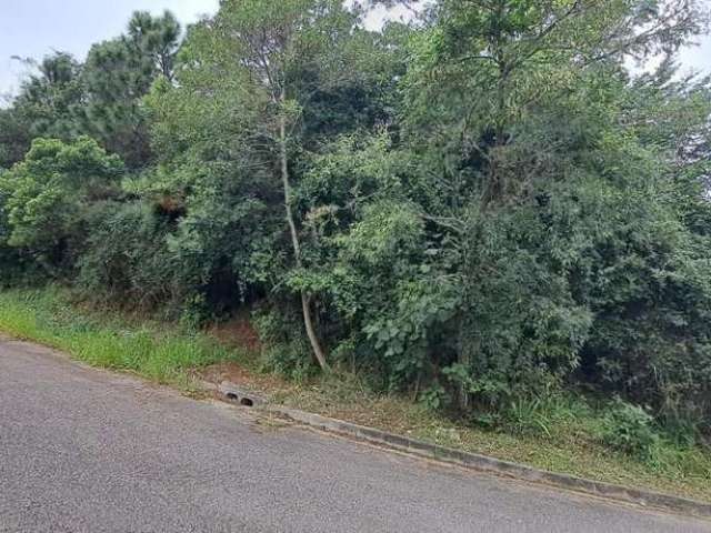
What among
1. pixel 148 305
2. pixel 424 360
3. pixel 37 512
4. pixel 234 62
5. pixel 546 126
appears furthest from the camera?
pixel 148 305

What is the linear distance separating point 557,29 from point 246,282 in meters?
5.13

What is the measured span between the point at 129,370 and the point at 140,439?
2590 mm

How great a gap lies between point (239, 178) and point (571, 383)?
5.33m

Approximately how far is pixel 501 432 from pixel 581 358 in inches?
76.5

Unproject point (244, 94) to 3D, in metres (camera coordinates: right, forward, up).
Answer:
(-1.53, 6.44, 2.38)

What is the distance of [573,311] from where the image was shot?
16.8 ft

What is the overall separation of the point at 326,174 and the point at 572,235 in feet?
10.3

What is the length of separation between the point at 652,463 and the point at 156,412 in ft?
16.7

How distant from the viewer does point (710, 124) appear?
7.88m

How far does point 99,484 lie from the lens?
3004mm

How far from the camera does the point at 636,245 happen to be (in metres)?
6.13

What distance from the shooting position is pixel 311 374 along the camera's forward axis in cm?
627

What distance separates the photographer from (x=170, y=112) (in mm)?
6699

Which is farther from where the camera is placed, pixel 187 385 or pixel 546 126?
pixel 187 385

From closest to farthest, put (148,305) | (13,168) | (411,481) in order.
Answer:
1. (411,481)
2. (148,305)
3. (13,168)

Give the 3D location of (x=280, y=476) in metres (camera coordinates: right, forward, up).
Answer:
(-0.57, 3.52, -1.59)

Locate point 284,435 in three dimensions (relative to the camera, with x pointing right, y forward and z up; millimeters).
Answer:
(-691, 4559, -1661)

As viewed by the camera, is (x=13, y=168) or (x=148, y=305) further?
(x=13, y=168)

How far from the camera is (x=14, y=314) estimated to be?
8.19 meters

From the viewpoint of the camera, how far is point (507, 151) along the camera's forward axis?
4691 millimetres

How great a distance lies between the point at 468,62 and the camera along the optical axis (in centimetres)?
444
